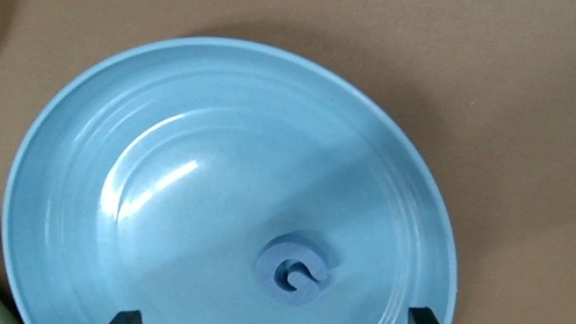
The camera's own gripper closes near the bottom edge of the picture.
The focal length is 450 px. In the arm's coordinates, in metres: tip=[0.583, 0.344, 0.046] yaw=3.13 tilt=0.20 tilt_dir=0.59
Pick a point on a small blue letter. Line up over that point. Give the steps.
Small blue letter: pixel (299, 272)
Spot straight below the gripper: (294, 268)
Error right in the picture ≈ 0.002 m
Error up in the picture ≈ -0.001 m
Picture right, in the arm's axes = (cos(yaw), sin(yaw)) = (cos(3.13), sin(3.13)) = (-1.000, 0.012)
Picture up, in the arm's axes = (-sin(yaw), cos(yaw)) = (-0.012, -1.000)
Move = error right × picture right + error up × picture up = 0.002 × (-1.000, 0.012) + (-0.001) × (-0.012, -1.000) = (-0.002, 0.001) m
Goal = tip + move = (0.583, 0.344) + (-0.002, 0.001) = (0.581, 0.345) m
Length of the move = √((-0.002)² + 0.001²) = 0.002 m
Lined up to begin with (within 0.02 m)? 0.002 < 0.02, so yes
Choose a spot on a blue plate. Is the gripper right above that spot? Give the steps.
Blue plate: pixel (166, 163)
Spot straight below the gripper: (294, 268)
Error right in the picture ≈ -0.059 m
Error up in the picture ≈ 0.045 m
Picture right, in the arm's axes = (cos(yaw), sin(yaw)) = (cos(3.13), sin(3.13)) = (-1.000, 0.012)
Picture up, in the arm's axes = (-sin(yaw), cos(yaw)) = (-0.012, -1.000)
Move = error right × picture right + error up × picture up = -0.059 × (-1.000, 0.012) + 0.045 × (-0.012, -1.000) = (0.058, -0.046) m
Goal = tip + move = (0.583, 0.344) + (0.058, -0.046) = (0.641, 0.298) m
Length of the move = √(0.058² + (-0.046)²) = 0.074 m
Lined up (within 0.02 m)? 0.074 ≥ 0.02, so no
